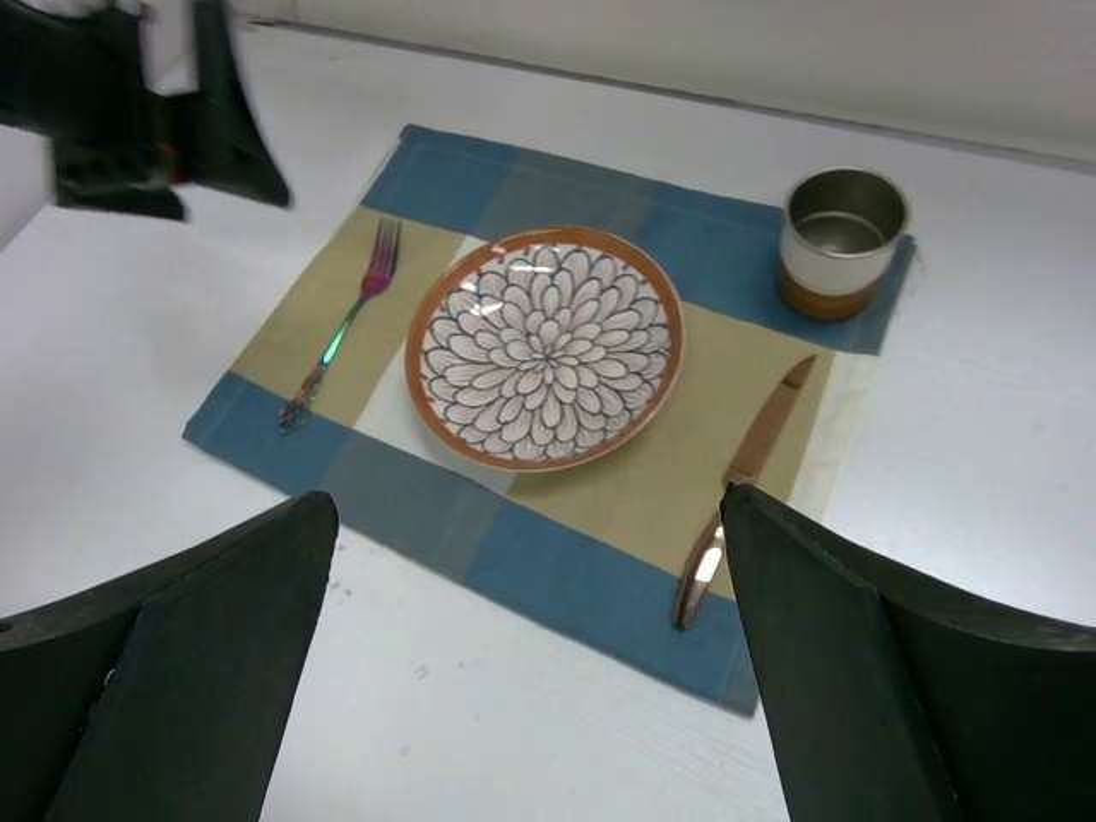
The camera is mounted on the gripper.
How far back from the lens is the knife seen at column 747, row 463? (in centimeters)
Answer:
Depth: 45.2 cm.
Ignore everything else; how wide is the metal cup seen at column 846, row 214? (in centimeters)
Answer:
7.5 cm
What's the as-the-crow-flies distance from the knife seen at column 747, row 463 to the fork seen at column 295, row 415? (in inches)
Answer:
Roughly 13.5 in in a straight line.
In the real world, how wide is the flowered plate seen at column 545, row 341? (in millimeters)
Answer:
Around 201 mm, I'd say.
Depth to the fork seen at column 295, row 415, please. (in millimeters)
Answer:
Maybe 532 mm.
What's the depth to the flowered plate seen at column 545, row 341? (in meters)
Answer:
Close to 0.517 m.
